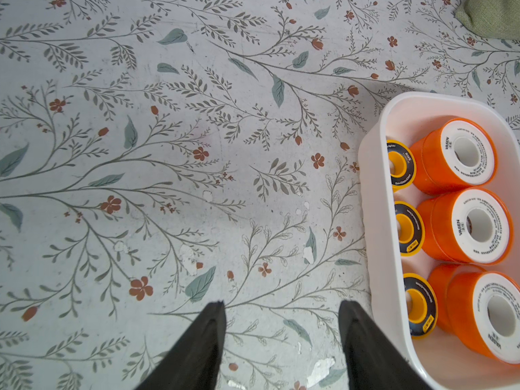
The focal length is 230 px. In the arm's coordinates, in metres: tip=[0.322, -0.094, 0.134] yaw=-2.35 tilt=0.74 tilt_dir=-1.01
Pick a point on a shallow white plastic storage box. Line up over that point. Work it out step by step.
Shallow white plastic storage box: at (451, 368)
Spot straight below the gripper: (262, 276)
Error right in the picture ≈ 0.164 m
Error up in the picture ≈ -0.072 m
Picture right, in the arm's axes = (cos(yaw), sin(yaw)) = (cos(-2.35), sin(-2.35)) = (-0.703, -0.711)
Picture up, in the arm's axes = (-sin(yaw), cos(yaw)) = (0.711, -0.703)
Move = error right · picture right + error up · picture up = 0.164 · (-0.703, -0.711) + (-0.072) · (0.711, -0.703) = (-0.166, -0.066) m
Goal = tip + move = (0.322, -0.094) + (-0.166, -0.066) = (0.156, -0.160) m
Length of the move = √((-0.166)² + (-0.066)²) = 0.179 m
Lined up to begin with (within 0.02 m)? 0.179 ≥ 0.02, so no
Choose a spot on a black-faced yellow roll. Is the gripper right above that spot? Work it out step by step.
Black-faced yellow roll: at (402, 159)
Spot straight below the gripper: (262, 276)
Error right in the picture ≈ 0.156 m
Error up in the picture ≈ 0.115 m
Picture right, in the arm's axes = (cos(yaw), sin(yaw)) = (cos(-2.35), sin(-2.35)) = (-0.703, -0.711)
Picture up, in the arm's axes = (-sin(yaw), cos(yaw)) = (0.711, -0.703)
Move = error right · picture right + error up · picture up = 0.156 · (-0.703, -0.711) + 0.115 · (0.711, -0.703) = (-0.028, -0.192) m
Goal = tip + move = (0.322, -0.094) + (-0.028, -0.192) = (0.294, -0.286) m
Length of the move = √((-0.028)² + (-0.192)²) = 0.194 m
Lined up (within 0.02 m)? 0.194 ≥ 0.02, so no
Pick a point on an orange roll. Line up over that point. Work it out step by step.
Orange roll: at (492, 318)
Spot straight below the gripper: (262, 276)
Error right in the picture ≈ 0.221 m
Error up in the picture ≈ -0.039 m
Picture right, in the arm's axes = (cos(yaw), sin(yaw)) = (cos(-2.35), sin(-2.35)) = (-0.703, -0.711)
Picture up, in the arm's axes = (-sin(yaw), cos(yaw)) = (0.711, -0.703)
Move = error right · picture right + error up · picture up = 0.221 · (-0.703, -0.711) + (-0.039) · (0.711, -0.703) = (-0.183, -0.130) m
Goal = tip + move = (0.322, -0.094) + (-0.183, -0.130) = (0.139, -0.224) m
Length of the move = √((-0.183)² + (-0.130)²) = 0.224 m
Lined up to begin with (within 0.02 m)? 0.224 ≥ 0.02, so no
